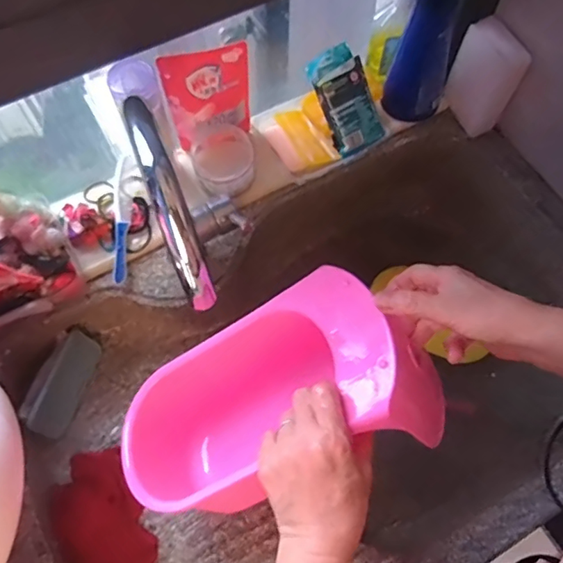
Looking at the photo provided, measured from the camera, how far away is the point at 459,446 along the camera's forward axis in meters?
0.759

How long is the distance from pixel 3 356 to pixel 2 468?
336 mm

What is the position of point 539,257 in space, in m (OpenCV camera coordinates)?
(0.390, -0.036, 0.807)

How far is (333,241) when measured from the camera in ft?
2.990

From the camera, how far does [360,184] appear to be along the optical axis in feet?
2.807

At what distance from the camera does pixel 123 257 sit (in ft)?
2.311

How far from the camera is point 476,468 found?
0.747 metres

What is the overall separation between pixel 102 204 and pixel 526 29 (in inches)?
23.68

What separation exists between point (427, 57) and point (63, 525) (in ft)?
2.440

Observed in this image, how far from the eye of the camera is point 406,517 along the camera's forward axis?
2.381 feet

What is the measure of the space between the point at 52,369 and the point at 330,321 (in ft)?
1.344

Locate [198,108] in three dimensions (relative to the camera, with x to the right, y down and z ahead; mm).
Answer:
(-111, -230, 710)

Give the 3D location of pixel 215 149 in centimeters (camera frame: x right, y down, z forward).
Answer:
(-9.3, -18.7, 75.6)

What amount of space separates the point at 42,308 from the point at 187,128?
30.9 centimetres

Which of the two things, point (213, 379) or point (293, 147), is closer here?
point (213, 379)

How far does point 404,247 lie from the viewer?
2.992 feet

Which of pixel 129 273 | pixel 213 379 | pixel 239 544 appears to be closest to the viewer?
pixel 213 379

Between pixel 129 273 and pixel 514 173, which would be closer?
pixel 129 273

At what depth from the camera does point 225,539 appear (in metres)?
0.625

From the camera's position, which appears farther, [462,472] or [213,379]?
[462,472]

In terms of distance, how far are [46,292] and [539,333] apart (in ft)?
1.794

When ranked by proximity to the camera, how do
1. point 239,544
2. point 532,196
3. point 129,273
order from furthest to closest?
point 532,196, point 129,273, point 239,544

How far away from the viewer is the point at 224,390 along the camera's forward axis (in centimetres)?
53.9
